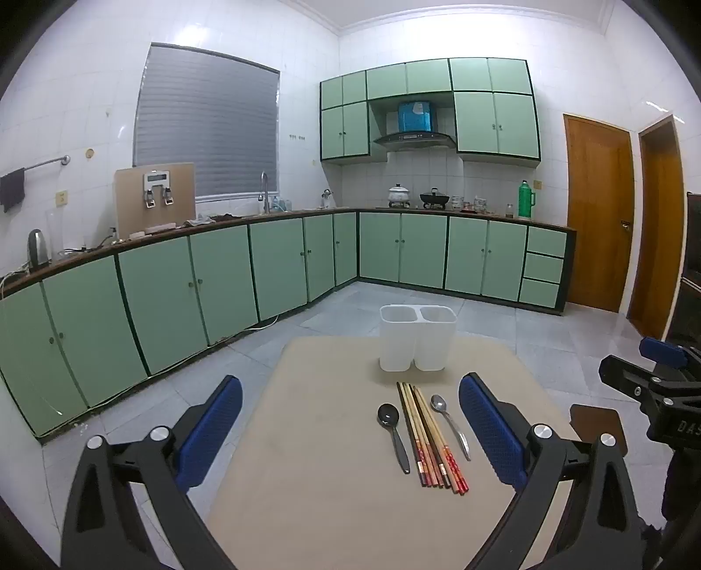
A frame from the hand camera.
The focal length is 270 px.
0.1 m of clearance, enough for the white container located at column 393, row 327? Yes
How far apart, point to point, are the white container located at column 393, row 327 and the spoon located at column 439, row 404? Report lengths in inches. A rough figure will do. The distance is about 7 in.
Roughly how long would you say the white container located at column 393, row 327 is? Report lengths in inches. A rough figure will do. Around 6 in, longest side.
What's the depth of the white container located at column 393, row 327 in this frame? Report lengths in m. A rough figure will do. That's 0.49 m.
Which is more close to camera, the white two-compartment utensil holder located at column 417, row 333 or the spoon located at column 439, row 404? The spoon sits closer.
